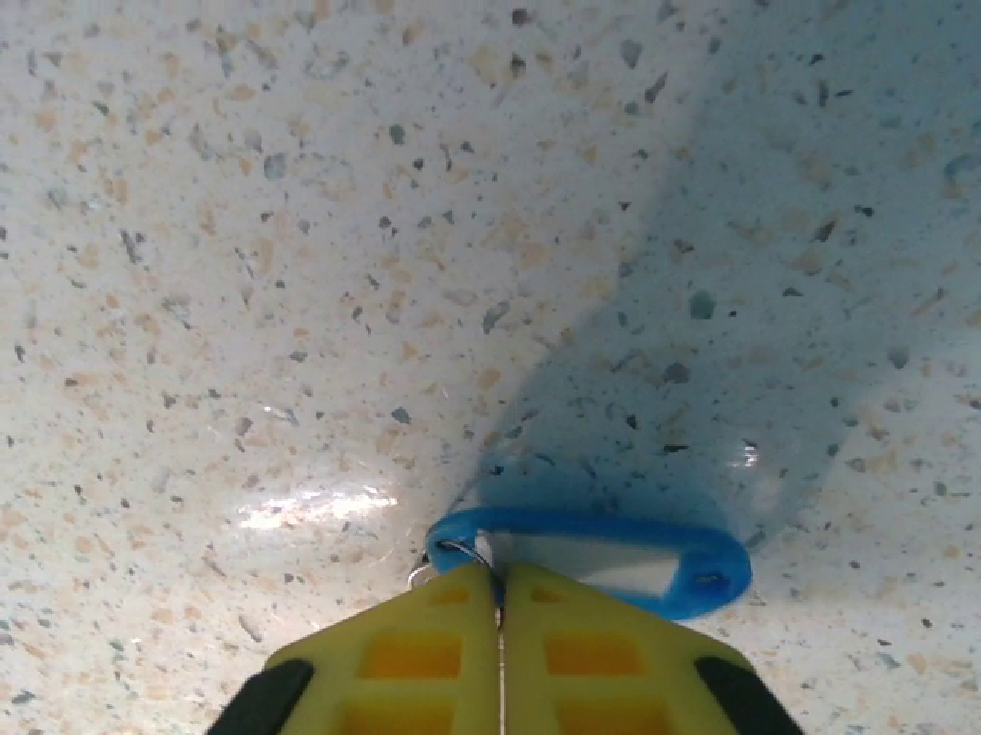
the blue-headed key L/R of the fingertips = Right
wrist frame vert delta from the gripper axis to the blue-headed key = Up by 0.4 inches
